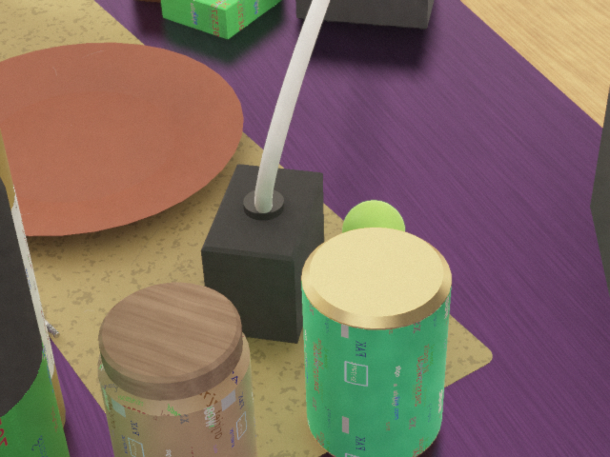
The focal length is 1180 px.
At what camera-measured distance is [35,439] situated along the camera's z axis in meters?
0.482

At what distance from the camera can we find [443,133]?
86.3 centimetres

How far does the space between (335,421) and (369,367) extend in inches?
1.94

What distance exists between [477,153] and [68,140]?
0.295 m

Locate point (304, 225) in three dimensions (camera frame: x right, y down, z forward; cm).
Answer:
(0.0, -0.2, 68.0)

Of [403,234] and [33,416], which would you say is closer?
[33,416]

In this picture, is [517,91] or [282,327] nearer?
[282,327]

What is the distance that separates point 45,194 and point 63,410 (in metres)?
0.204

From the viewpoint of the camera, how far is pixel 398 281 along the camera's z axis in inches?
22.71

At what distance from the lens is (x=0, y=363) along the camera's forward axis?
17.52 inches

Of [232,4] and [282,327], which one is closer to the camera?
[282,327]

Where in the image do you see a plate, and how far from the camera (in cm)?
(111, 133), 86.6 cm

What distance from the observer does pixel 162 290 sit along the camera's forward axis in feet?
1.817

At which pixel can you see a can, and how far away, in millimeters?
[376, 343], 564 millimeters

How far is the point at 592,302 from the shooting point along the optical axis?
0.722 metres

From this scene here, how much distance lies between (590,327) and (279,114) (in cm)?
22.9

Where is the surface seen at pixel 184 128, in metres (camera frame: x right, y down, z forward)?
(-0.088, -0.073, 0.864)

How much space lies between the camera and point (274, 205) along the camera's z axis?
0.684 metres

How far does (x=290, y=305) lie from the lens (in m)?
0.678
